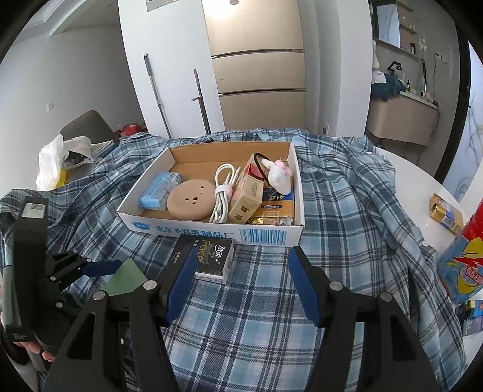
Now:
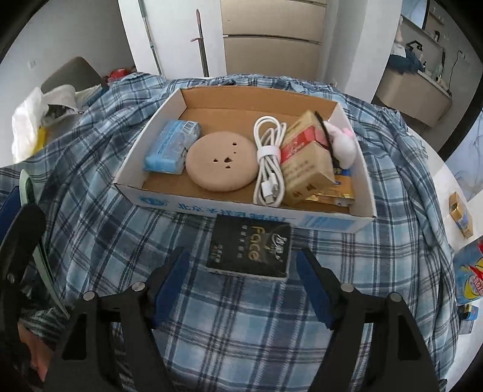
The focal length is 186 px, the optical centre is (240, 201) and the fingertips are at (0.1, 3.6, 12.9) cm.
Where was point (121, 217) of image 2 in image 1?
[120, 239]
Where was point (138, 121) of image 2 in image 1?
[139, 173]
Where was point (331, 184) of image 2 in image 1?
[258, 204]
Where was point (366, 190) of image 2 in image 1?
[298, 207]
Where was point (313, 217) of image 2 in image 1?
[245, 230]
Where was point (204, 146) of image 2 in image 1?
[181, 189]
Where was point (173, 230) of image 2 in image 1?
[154, 247]
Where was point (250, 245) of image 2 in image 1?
[198, 252]
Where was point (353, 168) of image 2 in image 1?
[293, 192]
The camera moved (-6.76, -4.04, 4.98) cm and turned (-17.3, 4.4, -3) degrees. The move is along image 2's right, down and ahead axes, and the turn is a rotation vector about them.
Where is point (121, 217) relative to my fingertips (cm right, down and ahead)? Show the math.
In image 1: (120, 239)
Lens distortion: too large to triangulate
Depth ~ 17.6 cm
Right of the camera ~ -13.4 cm
Down from the camera ~ 1.8 cm
Offset = (right, down, depth) - fingertips = (-13.4, 1.8, 17.6) - (0.1, 3.6, 12.9) = (-13.5, -1.8, 4.7) cm
Between the fingers? no
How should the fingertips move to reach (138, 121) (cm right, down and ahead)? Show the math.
In image 1: (139, 173)
Lens distortion: too large to triangulate
Depth ~ 25.1 cm
Right of the camera ~ -16.9 cm
Down from the camera ~ -13.2 cm
Offset = (right, down, depth) - fingertips = (-16.9, -13.2, 25.1) - (0.1, 3.6, 12.9) = (-17.0, -16.8, 12.2) cm
Between the fingers? no
